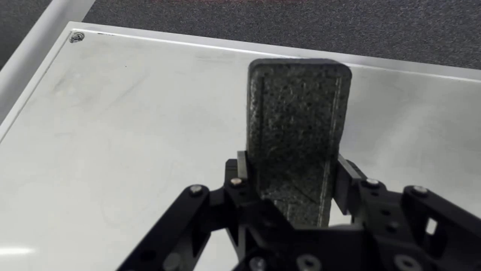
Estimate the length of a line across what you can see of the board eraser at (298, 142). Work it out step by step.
Real size ≈ 5.2 cm
Edge pixels: (247, 140), (339, 144)
Size in the image = sqrt((339 - 247)^2 + (144 - 140)^2) = 92 px
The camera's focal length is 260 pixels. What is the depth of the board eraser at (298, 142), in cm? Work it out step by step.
Distance = focal length * real size / size in the image = 260 * 5.2 / 92 = 14.7 cm
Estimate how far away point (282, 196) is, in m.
0.154
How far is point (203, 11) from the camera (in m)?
1.712
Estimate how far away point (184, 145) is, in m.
0.343
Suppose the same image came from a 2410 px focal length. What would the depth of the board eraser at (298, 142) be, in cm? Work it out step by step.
Distance = focal length * real size / size in the image = 2410 * 5.2 / 92 = 136.2 cm
